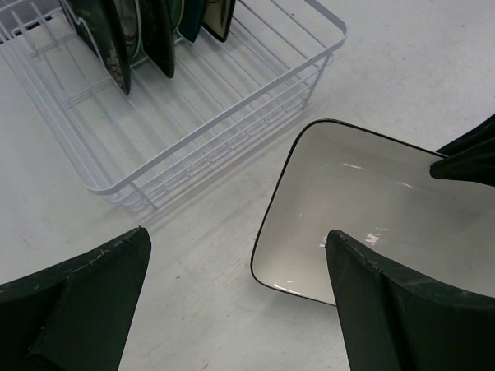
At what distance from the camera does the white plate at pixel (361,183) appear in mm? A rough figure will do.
265 mm
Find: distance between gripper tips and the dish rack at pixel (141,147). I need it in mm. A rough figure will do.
303 mm
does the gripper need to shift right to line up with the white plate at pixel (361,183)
Yes
